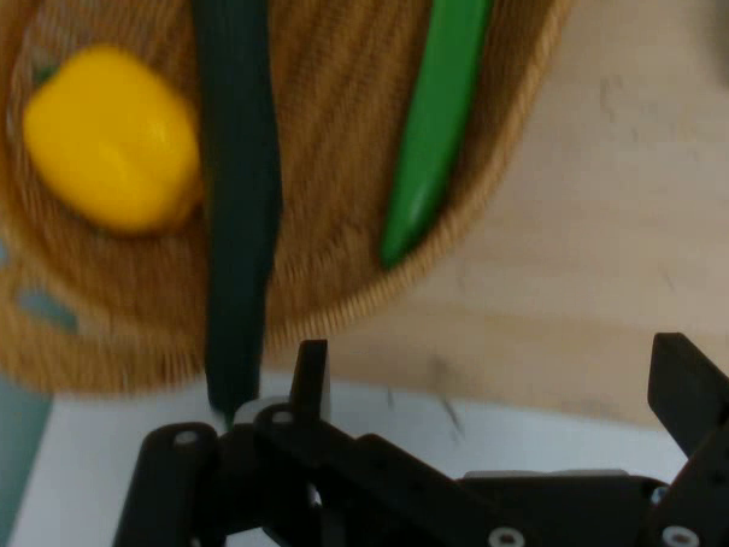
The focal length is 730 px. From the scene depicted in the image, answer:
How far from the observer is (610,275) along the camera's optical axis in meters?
0.360

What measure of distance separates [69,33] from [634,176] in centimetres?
29.6

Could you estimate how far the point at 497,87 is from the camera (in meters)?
0.342

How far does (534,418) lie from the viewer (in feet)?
1.161

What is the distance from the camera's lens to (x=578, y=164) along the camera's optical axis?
0.368 metres

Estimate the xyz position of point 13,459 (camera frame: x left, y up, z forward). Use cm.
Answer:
(18.6, -9.9, 39.3)

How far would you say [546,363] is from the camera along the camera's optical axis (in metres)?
0.359

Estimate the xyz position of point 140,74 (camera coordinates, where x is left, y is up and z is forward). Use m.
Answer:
(0.104, 0.093, 0.344)

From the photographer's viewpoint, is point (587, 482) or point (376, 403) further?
point (376, 403)

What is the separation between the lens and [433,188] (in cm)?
34.5

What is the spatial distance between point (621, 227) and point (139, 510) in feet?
0.995

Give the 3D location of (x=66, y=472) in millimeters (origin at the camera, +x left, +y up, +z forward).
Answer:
(152, -102, 378)

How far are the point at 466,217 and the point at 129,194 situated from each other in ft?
0.512

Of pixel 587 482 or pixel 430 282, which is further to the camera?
pixel 430 282

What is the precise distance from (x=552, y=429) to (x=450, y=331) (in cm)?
6.8

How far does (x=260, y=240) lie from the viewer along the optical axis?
0.315 m

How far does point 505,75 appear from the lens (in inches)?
13.27

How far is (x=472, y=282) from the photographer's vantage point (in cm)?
37.3

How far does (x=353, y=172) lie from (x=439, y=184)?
0.051m

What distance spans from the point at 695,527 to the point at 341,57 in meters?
0.323

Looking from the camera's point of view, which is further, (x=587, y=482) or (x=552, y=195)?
(x=552, y=195)
